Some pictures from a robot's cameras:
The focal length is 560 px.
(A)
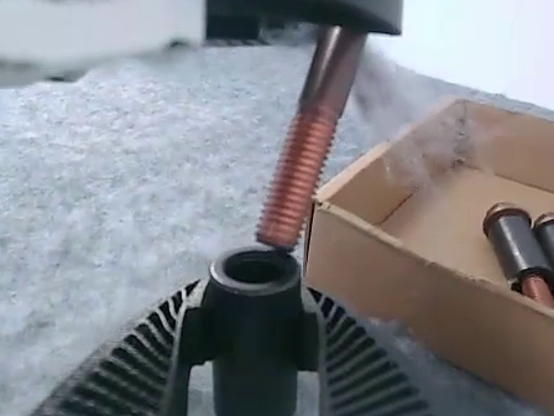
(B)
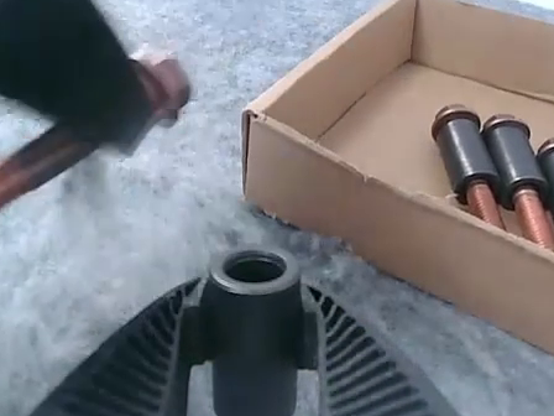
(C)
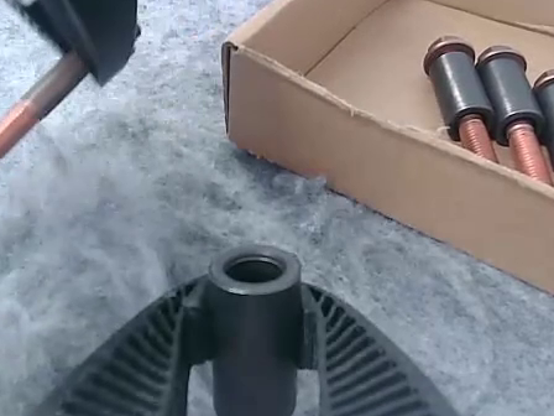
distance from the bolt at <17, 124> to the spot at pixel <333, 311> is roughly 0.11 metres
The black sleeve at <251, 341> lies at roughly 0.11 metres from the camera.
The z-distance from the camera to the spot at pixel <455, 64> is 0.22 metres.
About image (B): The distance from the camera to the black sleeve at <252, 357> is 0.11 metres.
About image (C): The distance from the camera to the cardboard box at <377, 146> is 0.16 metres.
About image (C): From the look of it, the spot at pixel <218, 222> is 0.18 metres from the camera.
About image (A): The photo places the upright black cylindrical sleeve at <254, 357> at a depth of 0.11 metres.
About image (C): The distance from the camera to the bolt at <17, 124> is 0.16 metres.
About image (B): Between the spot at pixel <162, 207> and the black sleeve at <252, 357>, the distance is 0.11 metres.
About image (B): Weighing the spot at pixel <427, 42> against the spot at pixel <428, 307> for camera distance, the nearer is the spot at pixel <428, 307>.
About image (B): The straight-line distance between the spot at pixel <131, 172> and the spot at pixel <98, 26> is 0.14 metres.
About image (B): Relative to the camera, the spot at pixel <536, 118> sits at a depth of 0.27 metres.
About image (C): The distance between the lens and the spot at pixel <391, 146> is 0.16 metres.
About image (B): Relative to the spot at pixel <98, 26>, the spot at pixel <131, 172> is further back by 0.14 metres.
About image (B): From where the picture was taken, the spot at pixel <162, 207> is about 0.21 metres away.
